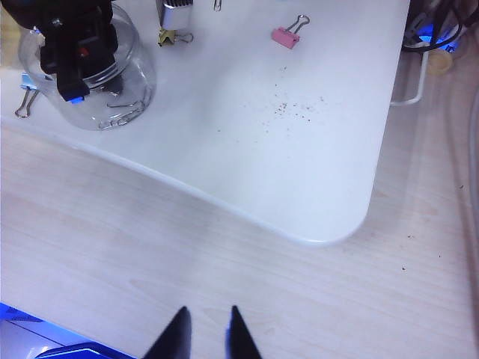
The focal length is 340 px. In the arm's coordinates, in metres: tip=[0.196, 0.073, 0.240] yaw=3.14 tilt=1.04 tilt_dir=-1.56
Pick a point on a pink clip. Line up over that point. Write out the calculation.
Pink clip: at (281, 35)
Spot straight below the gripper: (238, 345)
Offset right in the picture ≈ 0.040 m
Offset up in the picture ≈ 0.293 m
Picture right, in the arm's axes = (cos(yaw), sin(yaw)) = (cos(3.14), sin(3.14)) = (-1.000, 0.002)
Picture up, in the arm's axes = (-sin(yaw), cos(yaw)) = (-0.002, -1.000)
Move = offset right * picture right + offset up * picture up = 0.040 * (-1.000, 0.002) + 0.293 * (-0.002, -1.000) = (-0.041, -0.293) m
Goal = tip + move = (0.196, 0.073) + (-0.041, -0.293) = (0.155, -0.220) m
Distance to move = sqrt((-0.041)^2 + (-0.293)^2) = 0.296 m
Lined up before the move (within 0.02 m)? 0.296 >= 0.02, so no
